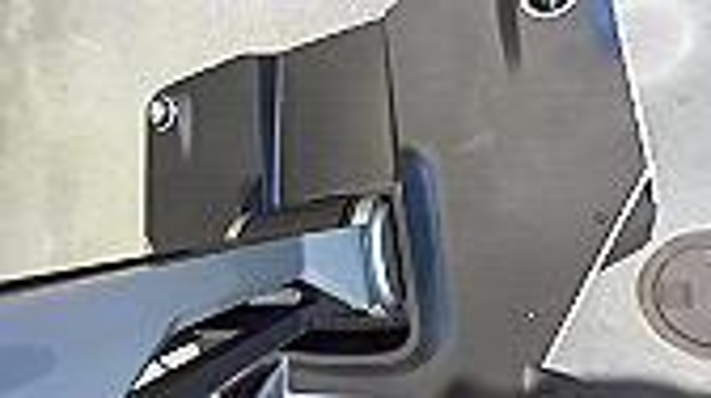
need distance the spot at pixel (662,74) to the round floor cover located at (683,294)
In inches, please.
About 12.6 in.
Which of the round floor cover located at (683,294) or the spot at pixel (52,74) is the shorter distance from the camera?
The round floor cover located at (683,294).
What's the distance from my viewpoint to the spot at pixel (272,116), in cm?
About 54.5 cm.
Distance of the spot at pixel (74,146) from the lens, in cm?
About 108.2 cm.
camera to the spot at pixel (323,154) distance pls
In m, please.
About 0.509 m.
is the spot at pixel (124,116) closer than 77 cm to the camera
No.
